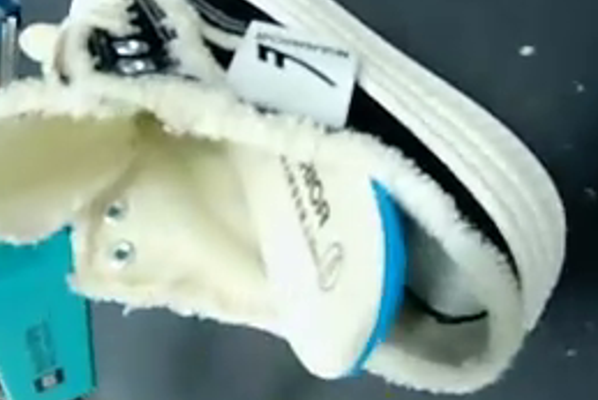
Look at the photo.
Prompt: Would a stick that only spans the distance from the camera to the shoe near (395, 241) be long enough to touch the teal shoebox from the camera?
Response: No

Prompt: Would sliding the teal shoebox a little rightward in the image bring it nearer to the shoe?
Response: Yes

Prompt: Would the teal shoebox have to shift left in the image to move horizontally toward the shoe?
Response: No

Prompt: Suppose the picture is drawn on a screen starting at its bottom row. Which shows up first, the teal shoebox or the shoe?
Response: The teal shoebox

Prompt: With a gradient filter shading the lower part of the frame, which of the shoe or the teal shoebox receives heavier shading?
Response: The teal shoebox

